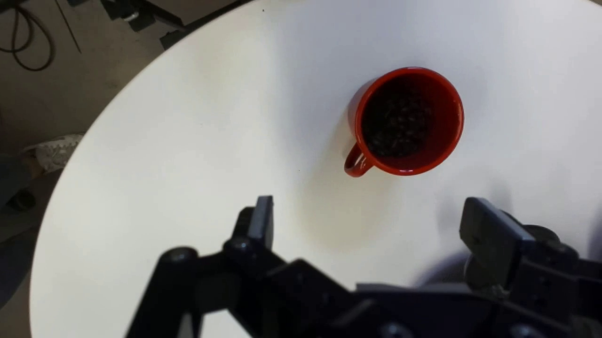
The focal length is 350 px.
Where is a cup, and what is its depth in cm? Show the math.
Location: (446, 119)
Edges: (402, 68), (404, 175)
Size in the image = √((404 - 402)² + (175 - 68)²) = 107 px
Physical size ≈ 9.1 cm
Depth = focal length · physical size / size in the image = 350 · 9.1 / 107 = 29.8 cm
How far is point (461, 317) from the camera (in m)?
0.084
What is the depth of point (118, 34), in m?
1.139
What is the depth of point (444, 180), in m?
0.393
